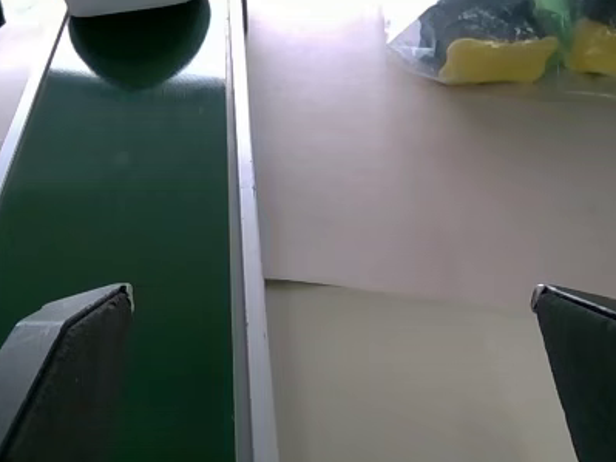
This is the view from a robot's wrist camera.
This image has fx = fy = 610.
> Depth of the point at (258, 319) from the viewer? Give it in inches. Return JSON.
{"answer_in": 6.2}
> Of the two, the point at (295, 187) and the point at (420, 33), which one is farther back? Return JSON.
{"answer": "point at (420, 33)"}
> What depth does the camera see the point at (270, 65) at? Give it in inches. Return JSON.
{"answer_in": 15.7}
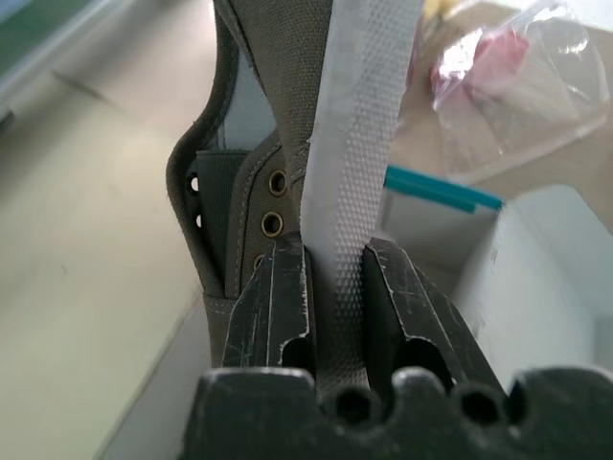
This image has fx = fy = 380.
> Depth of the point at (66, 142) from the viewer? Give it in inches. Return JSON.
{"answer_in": 14.8}
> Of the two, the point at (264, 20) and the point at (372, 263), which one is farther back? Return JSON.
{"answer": "point at (264, 20)"}
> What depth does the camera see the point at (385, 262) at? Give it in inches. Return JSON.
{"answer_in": 3.0}
